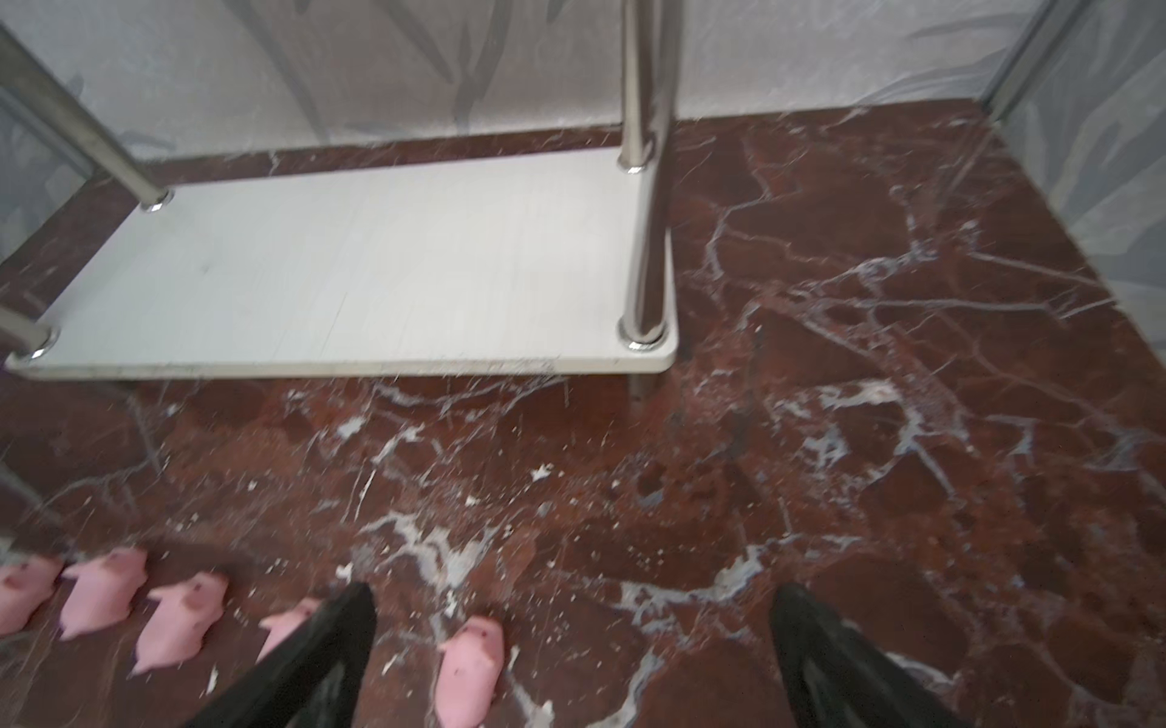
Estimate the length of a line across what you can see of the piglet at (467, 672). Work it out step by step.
Physical size ≈ 3.1 cm
Edges: (440, 670), (498, 675)
Size in the image = √((498 - 440)² + (675 - 670)²) = 58 px
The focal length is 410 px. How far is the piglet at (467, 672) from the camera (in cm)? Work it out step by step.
Distance = focal length · physical size / size in the image = 410 · 3.1 / 58 = 21.9 cm
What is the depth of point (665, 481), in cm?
27.0
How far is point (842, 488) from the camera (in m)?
0.25
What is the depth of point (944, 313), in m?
0.30
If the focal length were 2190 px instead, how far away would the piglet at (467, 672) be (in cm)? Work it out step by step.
Distance = focal length · physical size / size in the image = 2190 · 3.1 / 58 = 117.1 cm
